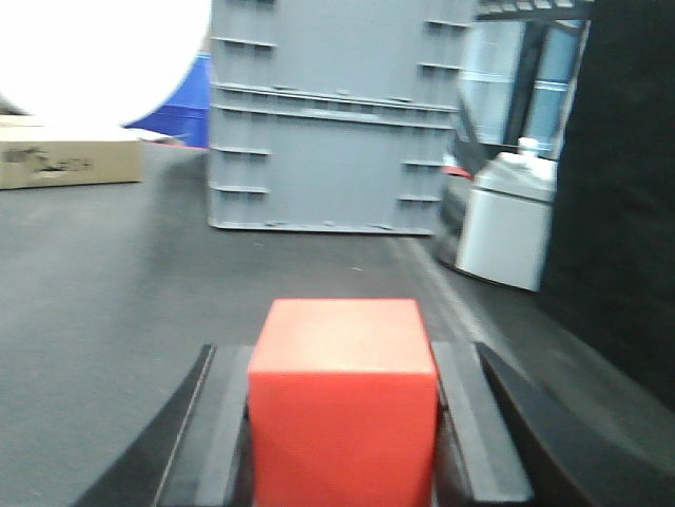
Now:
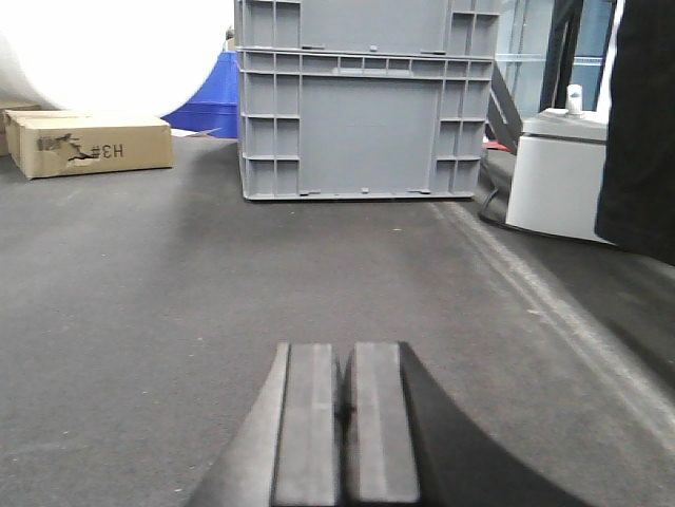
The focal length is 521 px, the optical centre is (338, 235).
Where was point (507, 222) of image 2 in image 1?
[459, 267]
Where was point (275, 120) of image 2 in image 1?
[245, 155]
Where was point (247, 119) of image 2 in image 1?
[218, 152]
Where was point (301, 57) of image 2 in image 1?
[273, 97]
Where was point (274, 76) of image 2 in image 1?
[247, 113]
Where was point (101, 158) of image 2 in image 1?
[68, 172]
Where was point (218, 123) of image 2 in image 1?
[188, 128]
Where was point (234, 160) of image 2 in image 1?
[203, 176]
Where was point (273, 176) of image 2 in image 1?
[241, 207]
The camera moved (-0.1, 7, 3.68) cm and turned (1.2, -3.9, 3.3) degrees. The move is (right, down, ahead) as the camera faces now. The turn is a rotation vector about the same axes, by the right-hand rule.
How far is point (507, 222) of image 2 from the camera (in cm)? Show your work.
Match in image 1: (459, 267)
Lens distortion: small
Without the rotation = (459, 267) rotated by (-1.2, 3.9, -3.3) degrees = (499, 270)
Shift in y = 270 - 222 = 48 px
Pixels from centre = 270 - 235 = 35 px
Depth = (focal length * move down - pixels from centre * move ahead) / shift = (521 * 7 - 35 * 3.68) / 48 = (3647 - 128.8) / 48 = 3518.2 / 48 = 73.3 cm
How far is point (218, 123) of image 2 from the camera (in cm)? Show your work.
Match in image 1: (188, 128)
Lens distortion: small
Without the rotation = (188, 128) rotated by (-1.2, 3.9, -3.3) degrees = (221, 149)
Shift in y = 149 - 123 = 26 px
Pixels from centre = 149 - 235 = -86 px
Depth = (focal length * move down - pixels from centre * move ahead) / shift = (521 * 7 - (-86) * 3.68) / 26 = (3647 - (-316.48)) / 26 = 3963.48 / 26 = 152.4 cm
